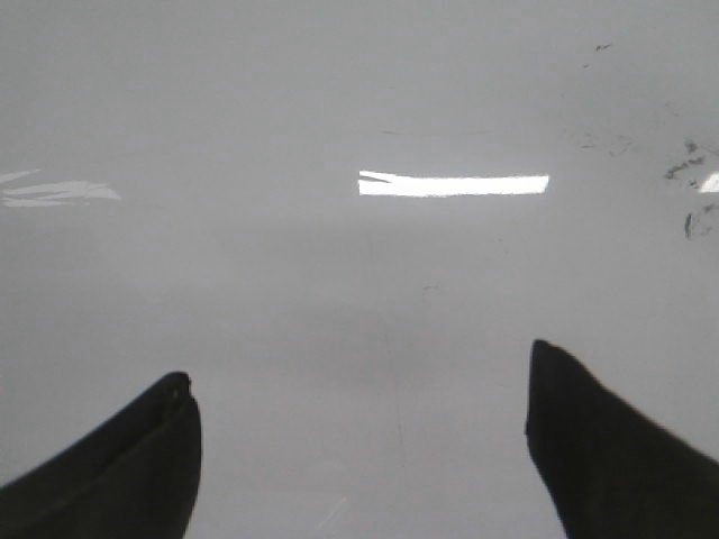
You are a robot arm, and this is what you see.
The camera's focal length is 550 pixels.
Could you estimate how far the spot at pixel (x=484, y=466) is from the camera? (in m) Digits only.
0.358
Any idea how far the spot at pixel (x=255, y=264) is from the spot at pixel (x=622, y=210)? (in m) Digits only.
0.232
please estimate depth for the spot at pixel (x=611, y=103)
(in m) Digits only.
0.335
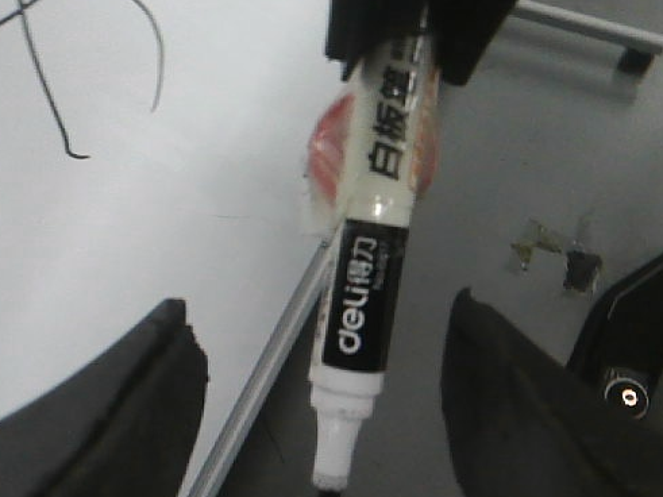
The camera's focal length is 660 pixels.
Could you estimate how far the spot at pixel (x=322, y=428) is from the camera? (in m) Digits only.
0.138
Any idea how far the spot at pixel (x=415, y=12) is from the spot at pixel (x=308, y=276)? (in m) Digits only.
0.308
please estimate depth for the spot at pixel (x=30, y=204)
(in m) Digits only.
0.306
